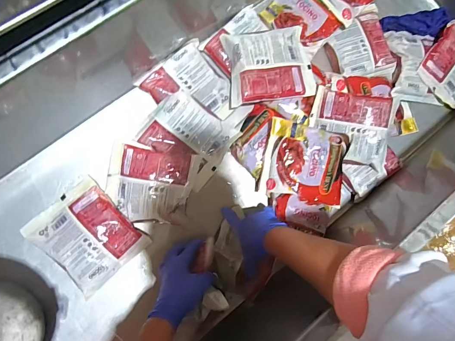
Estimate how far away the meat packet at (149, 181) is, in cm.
57.4
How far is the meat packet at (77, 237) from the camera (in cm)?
55.9
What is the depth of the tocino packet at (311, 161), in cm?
59.7
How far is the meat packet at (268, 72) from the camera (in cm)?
60.8
